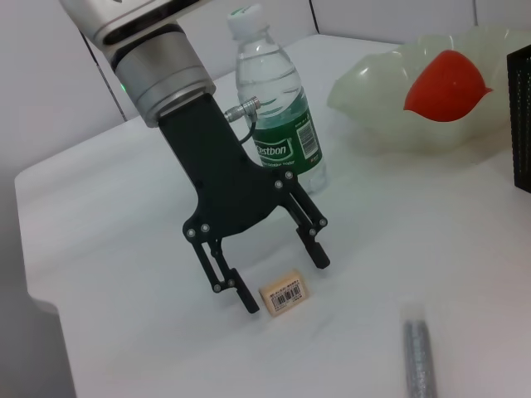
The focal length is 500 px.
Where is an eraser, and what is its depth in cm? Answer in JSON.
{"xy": [282, 290], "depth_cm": 36.1}
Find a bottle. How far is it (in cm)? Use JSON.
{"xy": [275, 107], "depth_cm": 44.3}
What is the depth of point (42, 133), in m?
0.823
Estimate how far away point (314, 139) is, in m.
0.472
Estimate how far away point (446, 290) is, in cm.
34.0
